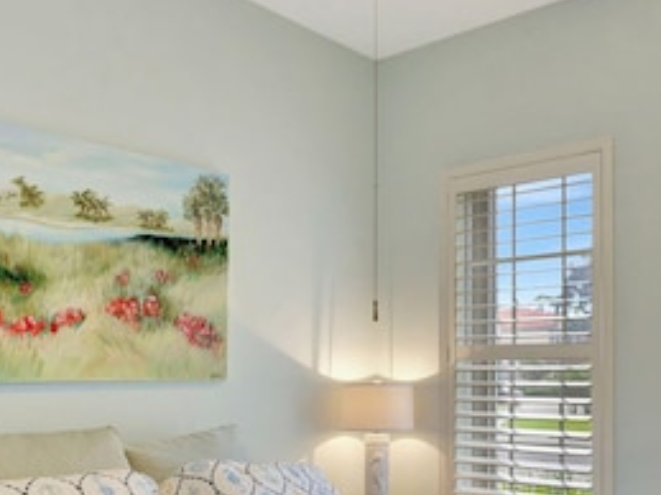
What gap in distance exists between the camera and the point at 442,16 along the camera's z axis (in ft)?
12.7

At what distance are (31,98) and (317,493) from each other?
172 centimetres

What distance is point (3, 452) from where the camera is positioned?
2.60 m

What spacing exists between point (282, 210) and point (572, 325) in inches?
56.6

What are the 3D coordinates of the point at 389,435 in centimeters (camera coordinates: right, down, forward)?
(29, 92, 389)

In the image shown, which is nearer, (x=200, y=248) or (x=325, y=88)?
(x=200, y=248)

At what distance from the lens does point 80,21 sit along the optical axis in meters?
3.29

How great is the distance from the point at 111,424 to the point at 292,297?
1.06 metres

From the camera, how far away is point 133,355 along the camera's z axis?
3.23m

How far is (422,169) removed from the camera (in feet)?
13.5

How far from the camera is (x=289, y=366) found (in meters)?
3.79

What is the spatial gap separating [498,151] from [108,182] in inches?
67.5

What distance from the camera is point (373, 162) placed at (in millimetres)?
4348

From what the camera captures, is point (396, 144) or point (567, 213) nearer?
point (567, 213)

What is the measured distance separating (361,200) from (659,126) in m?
1.58

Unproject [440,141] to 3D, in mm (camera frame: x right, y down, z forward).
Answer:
(560, -515, 4066)

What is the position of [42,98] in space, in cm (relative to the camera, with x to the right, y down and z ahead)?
(-99, -51, 315)

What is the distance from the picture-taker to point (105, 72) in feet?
10.9

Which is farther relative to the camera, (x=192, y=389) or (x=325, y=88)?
(x=325, y=88)

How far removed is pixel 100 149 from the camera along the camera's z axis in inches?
128

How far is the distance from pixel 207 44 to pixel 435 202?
125 centimetres
